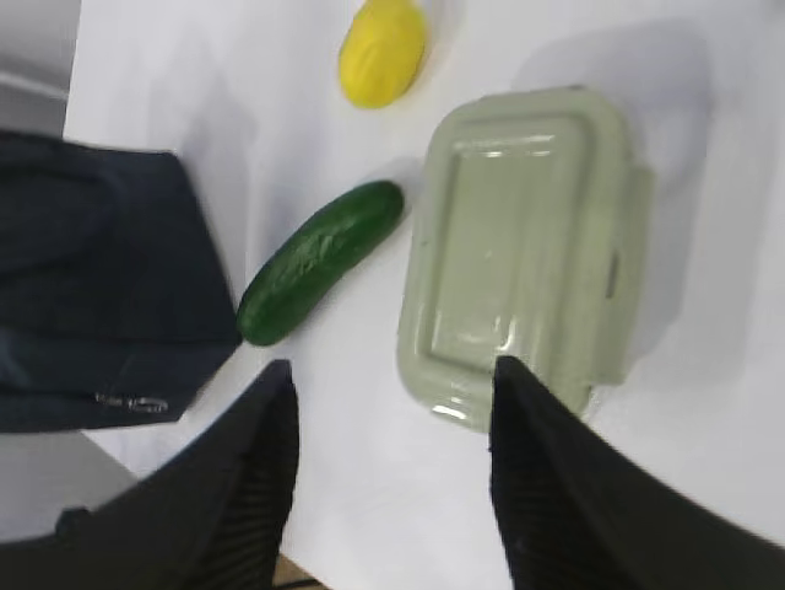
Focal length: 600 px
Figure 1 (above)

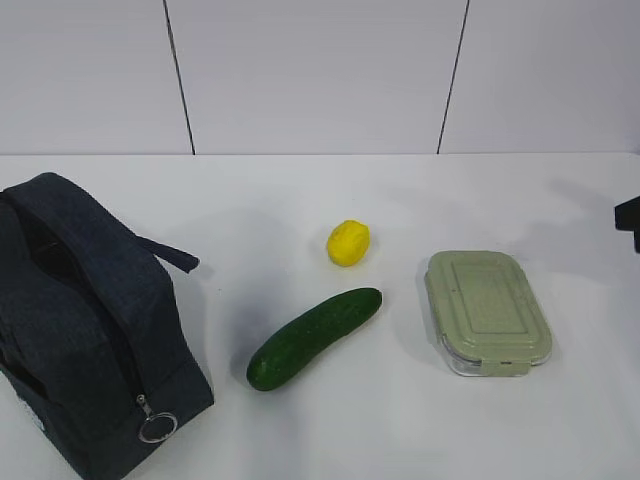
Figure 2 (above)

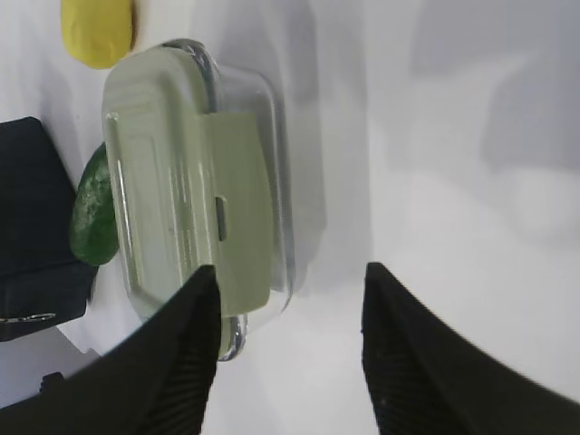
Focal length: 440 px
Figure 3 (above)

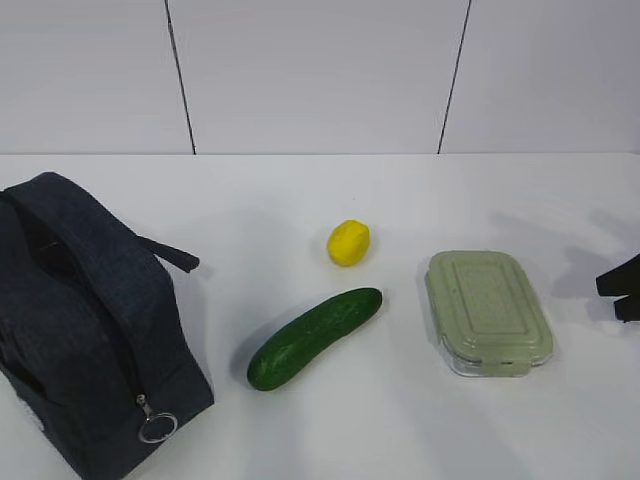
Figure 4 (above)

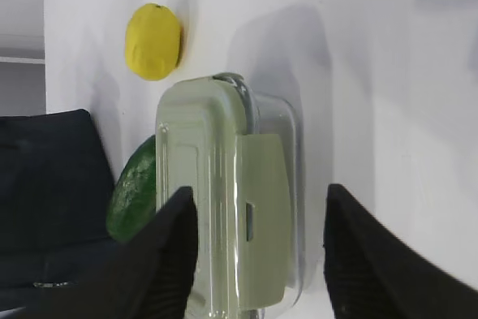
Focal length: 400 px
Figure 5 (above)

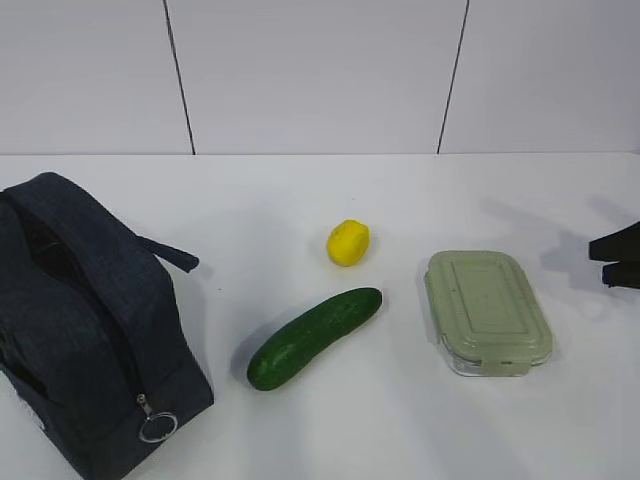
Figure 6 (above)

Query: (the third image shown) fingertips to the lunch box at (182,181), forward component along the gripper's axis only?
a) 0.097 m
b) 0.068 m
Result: b)
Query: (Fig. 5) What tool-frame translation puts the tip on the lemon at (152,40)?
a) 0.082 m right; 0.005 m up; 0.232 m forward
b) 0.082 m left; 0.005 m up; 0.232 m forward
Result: b)
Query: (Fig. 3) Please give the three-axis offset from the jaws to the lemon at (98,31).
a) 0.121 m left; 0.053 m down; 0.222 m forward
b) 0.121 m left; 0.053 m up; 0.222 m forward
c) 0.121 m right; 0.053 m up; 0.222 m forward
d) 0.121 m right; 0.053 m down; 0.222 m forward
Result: b)
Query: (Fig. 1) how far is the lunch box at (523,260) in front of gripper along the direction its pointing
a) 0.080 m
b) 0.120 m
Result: b)
